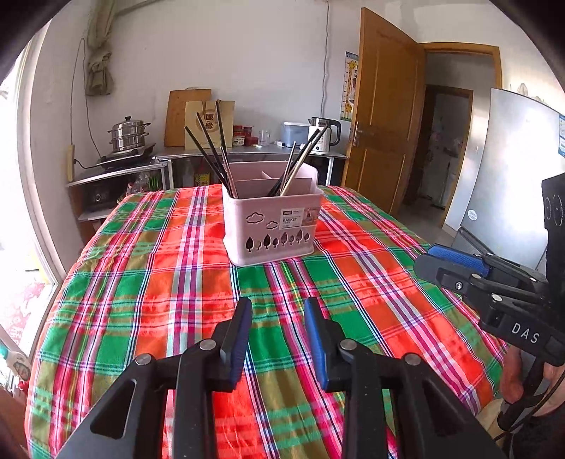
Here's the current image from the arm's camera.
Checking the spot at pixel 95,266 against the spot at pixel 422,146, the one with less depth is the spot at pixel 95,266.
The plaid tablecloth at 148,282 has a depth from the camera of 27 centimeters.
The z-distance from the camera to the spot at pixel 322,271 is 34 centimeters.
From the viewpoint of this photo, the spot at pixel 268,318 is 25 centimeters away.
Between the spot at pixel 341,180 and the spot at pixel 352,135, the lens is nearest to the spot at pixel 352,135.
